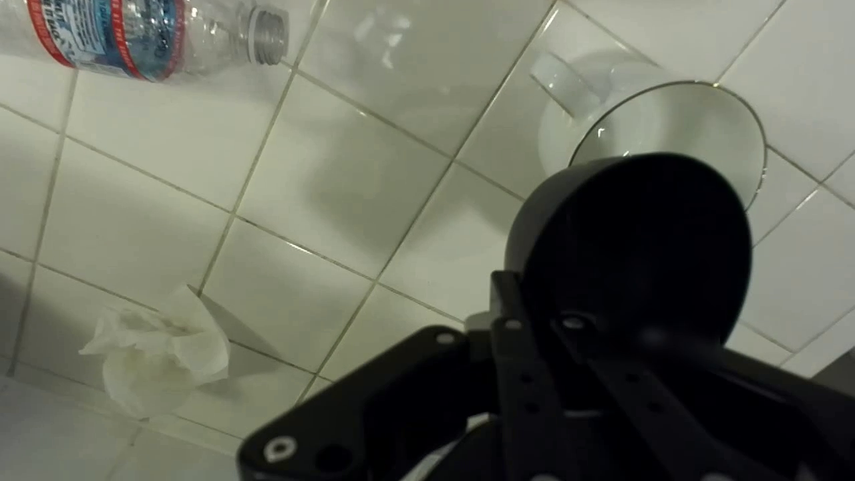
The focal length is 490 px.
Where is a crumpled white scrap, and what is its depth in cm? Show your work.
Location: (157, 361)
Edges: (131, 310), (186, 399)
Apparent size = sqrt((186 - 131)^2 + (399 - 310)^2) = 105 px
Real size: about 8.2 cm
Depth = focal length * real size / apparent size = 490 * 8.2 / 105 = 38.3 cm
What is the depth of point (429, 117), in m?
0.311
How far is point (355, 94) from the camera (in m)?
0.303
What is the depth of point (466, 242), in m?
0.353
